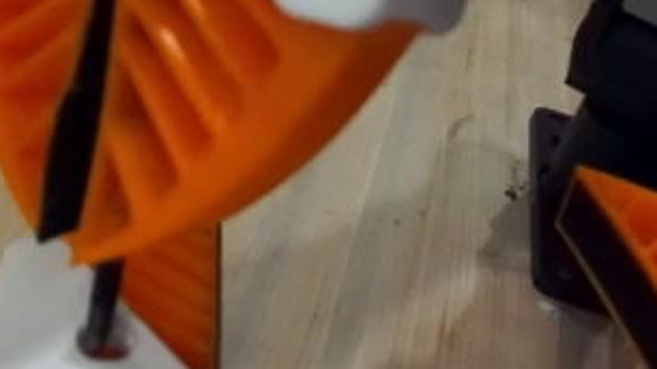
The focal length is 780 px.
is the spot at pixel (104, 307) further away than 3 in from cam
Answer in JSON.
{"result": true}
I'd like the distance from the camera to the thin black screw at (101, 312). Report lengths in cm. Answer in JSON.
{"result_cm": 10}
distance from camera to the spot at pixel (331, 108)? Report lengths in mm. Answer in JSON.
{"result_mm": 77}
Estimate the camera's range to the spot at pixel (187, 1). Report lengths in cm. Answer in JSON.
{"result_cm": 8}
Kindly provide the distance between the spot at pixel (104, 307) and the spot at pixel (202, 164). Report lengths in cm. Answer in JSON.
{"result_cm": 3}
